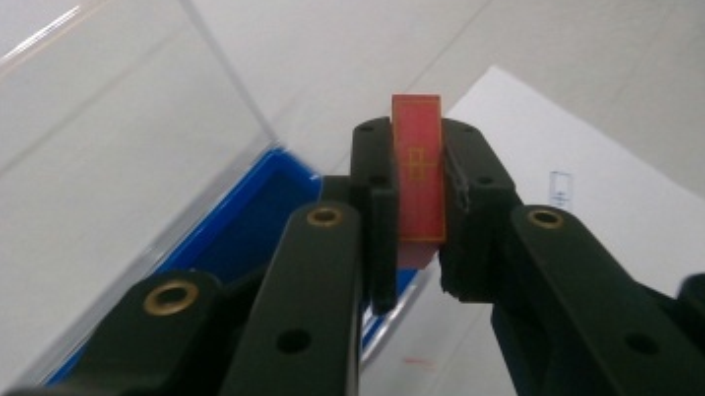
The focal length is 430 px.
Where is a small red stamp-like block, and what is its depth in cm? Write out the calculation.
Pixel: (418, 170)
Opposite edges: (416, 94), (421, 244)
Apparent size = √((421 − 416)² + (244 − 94)²) = 150 px
Actual size ≈ 3.8 cm
Distance from the camera = focal length × actual size / apparent size = 430 × 3.8 / 150 = 10.9 cm
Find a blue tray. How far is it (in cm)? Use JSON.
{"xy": [260, 211], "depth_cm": 17.8}
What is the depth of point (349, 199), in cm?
8.9
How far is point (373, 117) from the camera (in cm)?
21.7
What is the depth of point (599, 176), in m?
0.213
